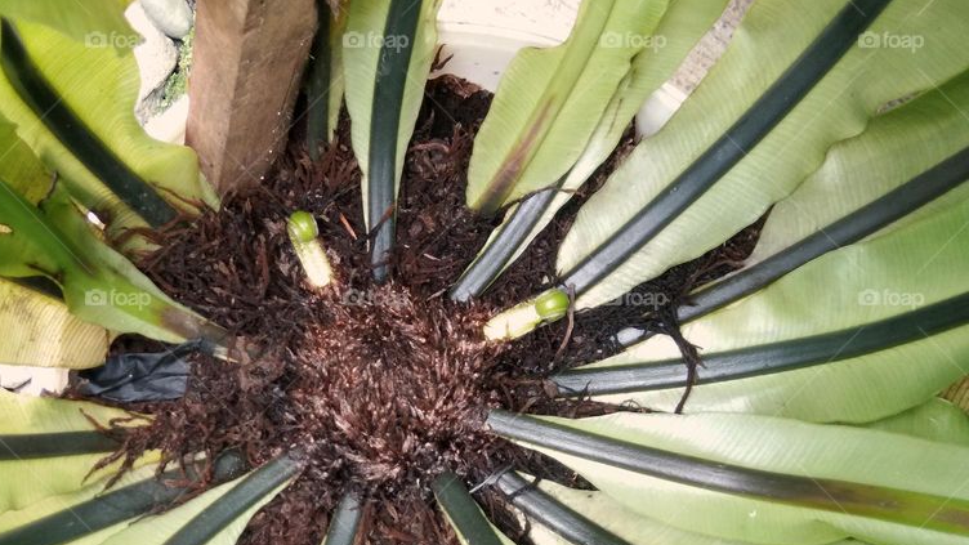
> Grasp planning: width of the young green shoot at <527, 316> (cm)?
1.0
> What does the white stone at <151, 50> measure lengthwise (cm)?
4.6
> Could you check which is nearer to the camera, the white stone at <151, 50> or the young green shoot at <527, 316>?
young green shoot
